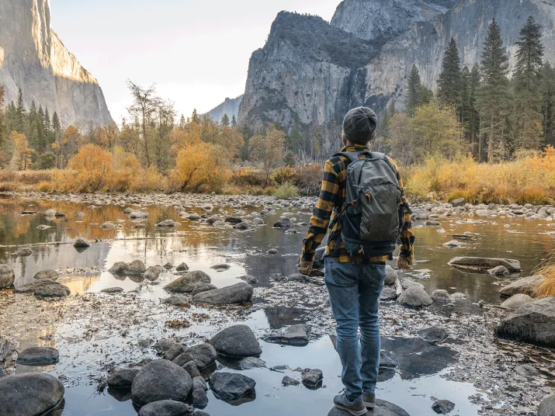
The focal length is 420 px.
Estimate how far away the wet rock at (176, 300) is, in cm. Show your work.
Opposite edges: (163, 300), (189, 300)
Actual span ≈ 37.1 cm
Span in the image = 189 - 163 = 26 px
Depth = focal length · actual span / span in the image = 420 · 37.1 / 26 = 599.3 cm
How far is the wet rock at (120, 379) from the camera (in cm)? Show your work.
Opposite edges: (107, 385), (139, 369)
Actual span ≈ 30.3 cm
Span in the image = √((139 - 107)² + (385 - 369)²) = 36 px
Depth = focal length · actual span / span in the image = 420 · 30.3 / 36 = 353.5 cm
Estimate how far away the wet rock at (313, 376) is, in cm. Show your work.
Opposite edges: (301, 377), (323, 377)
Actual span ≈ 19.5 cm
Span in the image = 323 - 301 = 22 px
Depth = focal length · actual span / span in the image = 420 · 19.5 / 22 = 372.3 cm
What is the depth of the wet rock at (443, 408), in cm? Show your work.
Opposite edges: (431, 405), (454, 408)
Actual span ≈ 17.6 cm
Span in the image = √((454 - 431)² + (408 - 405)²) = 23 px
Depth = focal length · actual span / span in the image = 420 · 17.6 / 23 = 321.4 cm
